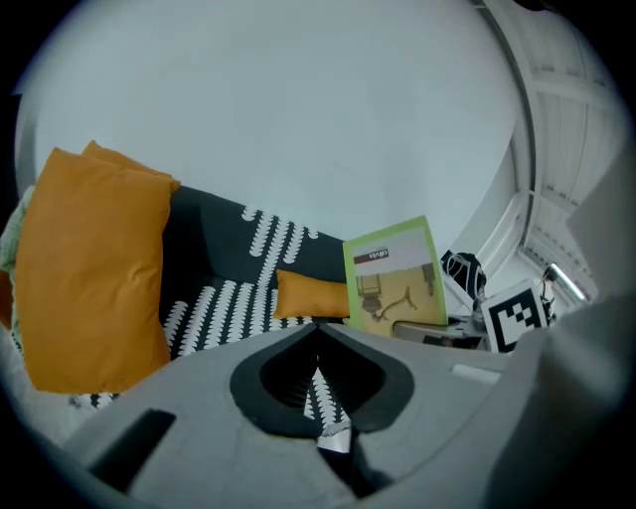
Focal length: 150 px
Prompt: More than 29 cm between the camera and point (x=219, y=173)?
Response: yes

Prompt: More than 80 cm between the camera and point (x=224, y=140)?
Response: no

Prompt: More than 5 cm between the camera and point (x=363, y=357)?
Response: yes

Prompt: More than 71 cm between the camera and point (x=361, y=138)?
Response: no

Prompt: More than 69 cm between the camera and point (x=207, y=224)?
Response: no

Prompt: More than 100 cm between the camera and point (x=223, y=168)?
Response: no

